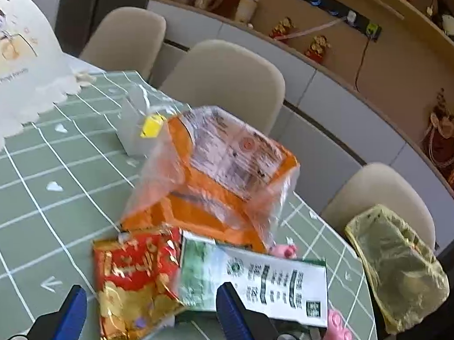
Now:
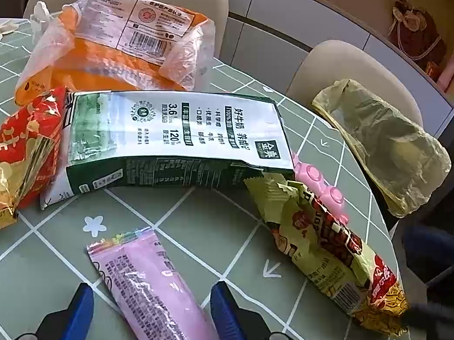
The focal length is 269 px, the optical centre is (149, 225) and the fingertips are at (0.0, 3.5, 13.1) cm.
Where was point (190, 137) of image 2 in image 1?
[264, 294]
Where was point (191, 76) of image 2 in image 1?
[271, 229]
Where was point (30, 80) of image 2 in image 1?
[143, 208]
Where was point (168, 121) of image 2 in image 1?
[251, 278]
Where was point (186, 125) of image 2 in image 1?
[264, 283]
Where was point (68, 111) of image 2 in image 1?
[179, 254]
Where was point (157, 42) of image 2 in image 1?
[248, 176]
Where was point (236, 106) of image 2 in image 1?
[300, 270]
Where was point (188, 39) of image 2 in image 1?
[278, 189]
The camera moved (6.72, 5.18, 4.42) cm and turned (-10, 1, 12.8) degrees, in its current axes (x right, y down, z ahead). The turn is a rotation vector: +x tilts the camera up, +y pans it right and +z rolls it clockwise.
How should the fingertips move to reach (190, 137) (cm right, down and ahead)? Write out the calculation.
Match in image 1: (264, 294)
Lens distortion: too large to triangulate
Depth ≈ 14.8 cm
Right of the camera ≈ 2.3 cm
Down from the camera ≈ -5.1 cm
Offset = (right, down, depth) - fingertips = (2.3, -5.1, 14.8) - (0.0, 3.5, 13.1) = (2.3, -8.6, 1.7) cm
Would closing now pinch that exact spot? no
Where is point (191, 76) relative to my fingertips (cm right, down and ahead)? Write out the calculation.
Match in image 1: (271, 229)
Lens distortion: too large to triangulate
Depth ≈ 17.7 cm
Right of the camera ≈ 3.1 cm
Down from the camera ≈ -11.2 cm
Offset = (right, down, depth) - fingertips = (3.1, -11.2, 17.7) - (0.0, 3.5, 13.1) = (3.1, -14.7, 4.6) cm
Would closing now pinch that exact spot? no
